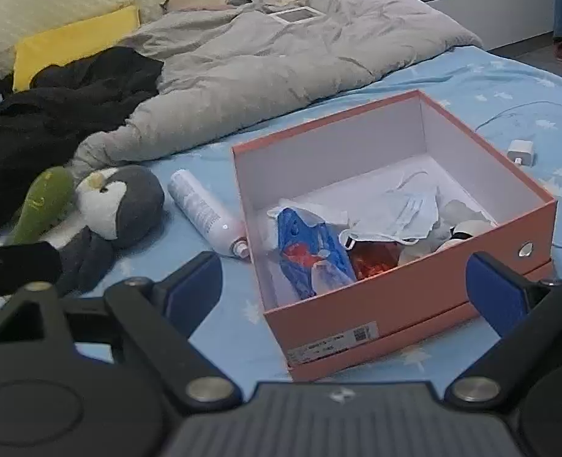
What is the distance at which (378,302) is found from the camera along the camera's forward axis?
40.4 centimetres

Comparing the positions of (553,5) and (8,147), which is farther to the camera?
(553,5)

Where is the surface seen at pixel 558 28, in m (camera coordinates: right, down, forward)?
(1.526, -1.071, 1.994)

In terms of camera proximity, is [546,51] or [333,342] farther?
[546,51]

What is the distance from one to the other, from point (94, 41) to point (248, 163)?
1470 millimetres

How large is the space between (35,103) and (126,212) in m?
0.419

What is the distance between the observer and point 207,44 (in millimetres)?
1196

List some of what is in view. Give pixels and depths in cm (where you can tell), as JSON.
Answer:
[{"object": "white charger", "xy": [521, 152]}, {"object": "penguin", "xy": [117, 206], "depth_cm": 66.9}]

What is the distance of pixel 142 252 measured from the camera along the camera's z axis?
0.702 m

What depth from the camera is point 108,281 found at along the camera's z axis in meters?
0.666

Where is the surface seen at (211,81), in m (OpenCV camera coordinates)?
(-0.151, -0.303, 0.913)

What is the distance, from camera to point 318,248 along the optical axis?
557 millimetres

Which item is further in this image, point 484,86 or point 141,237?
point 484,86

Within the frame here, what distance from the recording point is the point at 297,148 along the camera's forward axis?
0.672 m

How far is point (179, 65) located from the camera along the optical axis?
113.2 centimetres

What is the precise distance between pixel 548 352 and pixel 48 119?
98.0 cm

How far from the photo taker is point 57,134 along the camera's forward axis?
0.848 metres

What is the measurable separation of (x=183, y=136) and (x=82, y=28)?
132.7 cm
